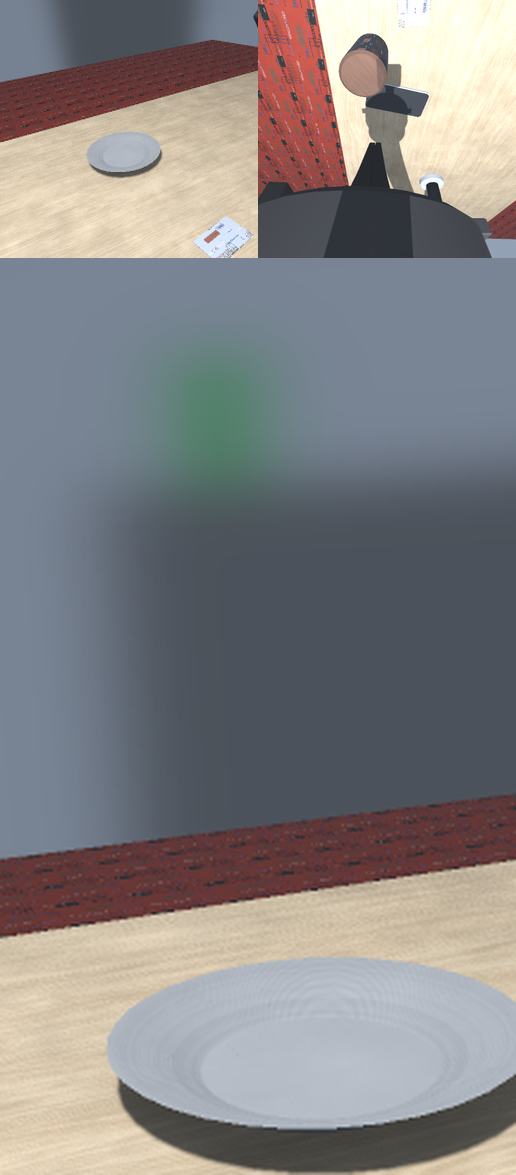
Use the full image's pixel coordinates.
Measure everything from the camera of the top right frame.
How far from the camera would you say the phone near <399, 100> is?
=> The depth is 0.36 meters.
Estimate the distance between the camera and the can near <365, 66>.
=> The depth is 0.20 meters.
Find the real distance, not the image one, between the phone near <399, 100> and the can near <365, 66>.
=> About 0.17 meters.
Work out how far the spot at <364, 24> is from the camera's viewpoint.
=> Close to 0.28 meters.
How much greater is the camera distance to the spot at <478, 204> than to the spot at <493, 97>?
=> My estimate is 0.36 meters.
